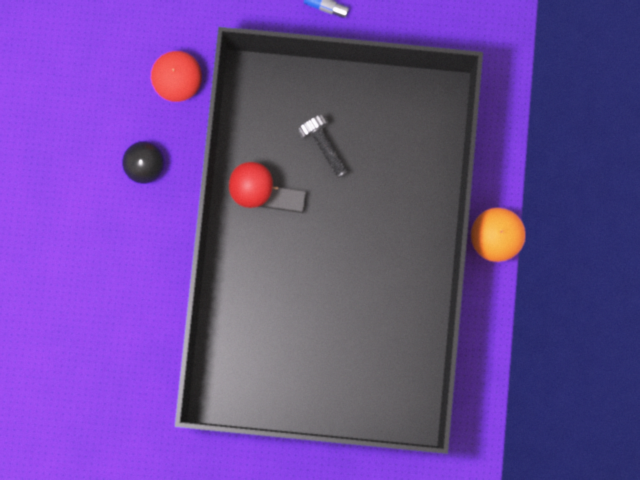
<question>How far from the camera would you say the battery seen at x=329, y=7 is, in meters? Leave out the unit.</question>
<answer>2.26</answer>
<question>How far into the scene is the block seen at x=286, y=200, counting from the camera, in meters? Leave out the unit.</question>
<answer>2.22</answer>
<question>So how far is the bolt seen at x=323, y=142 from the battery seen at x=329, y=7, in meters? Leave out the unit.</question>
<answer>0.22</answer>
<question>From where this photo was taken, how far away is the bolt seen at x=323, y=142, in meters? Leave out the unit.</question>
<answer>2.22</answer>
<question>What is the distance between the camera and the ball seen at x=143, y=162, in meters? Leave out the unit.</question>
<answer>2.18</answer>
<question>Which is nearer in depth, the surface at x=299, y=183 or the surface at x=623, y=53?</question>
<answer>surface at x=299, y=183</answer>
<question>From where this photo was taken, how far away is the surface at x=84, y=315, in meters? Leave out the unit.</question>
<answer>2.23</answer>
